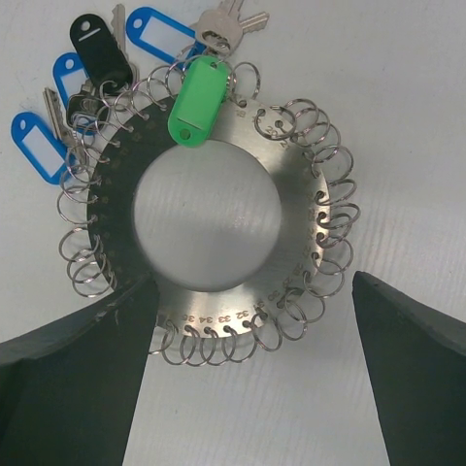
Trimming the picture from its right side, which would disappear sooner: the black-tagged key at (105,62) or the small key at (219,28)?
Answer: the small key
If you cut the photo vertically between the black-tagged key at (105,62) and the small key at (219,28), would the small key at (219,28) be on the left-hand piece?
Answer: no
If this picture were rotated 90 degrees counterclockwise, which of the green tag at (193,116) or the small key at (219,28) would be further left?
Answer: the small key
